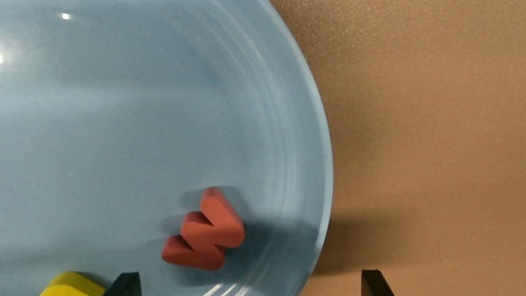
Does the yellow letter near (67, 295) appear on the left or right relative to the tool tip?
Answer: left
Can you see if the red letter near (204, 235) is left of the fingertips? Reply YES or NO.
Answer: YES
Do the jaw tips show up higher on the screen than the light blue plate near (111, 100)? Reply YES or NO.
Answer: NO
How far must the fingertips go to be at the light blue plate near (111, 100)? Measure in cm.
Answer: around 9 cm
